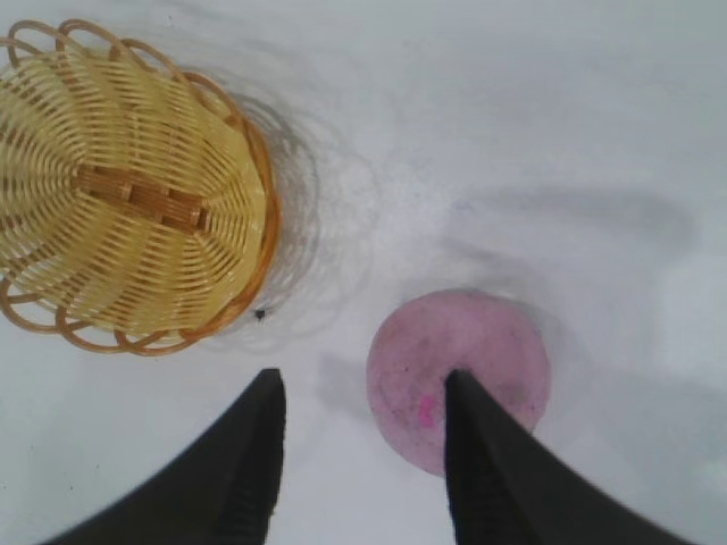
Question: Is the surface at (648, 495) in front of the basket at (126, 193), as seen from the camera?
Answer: Yes

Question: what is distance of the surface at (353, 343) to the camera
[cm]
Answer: 26.5

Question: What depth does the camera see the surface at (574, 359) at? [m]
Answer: 0.235

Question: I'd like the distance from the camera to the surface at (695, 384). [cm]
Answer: 22.1

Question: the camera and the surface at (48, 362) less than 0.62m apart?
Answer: Yes

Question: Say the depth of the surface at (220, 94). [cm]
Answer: 25.5

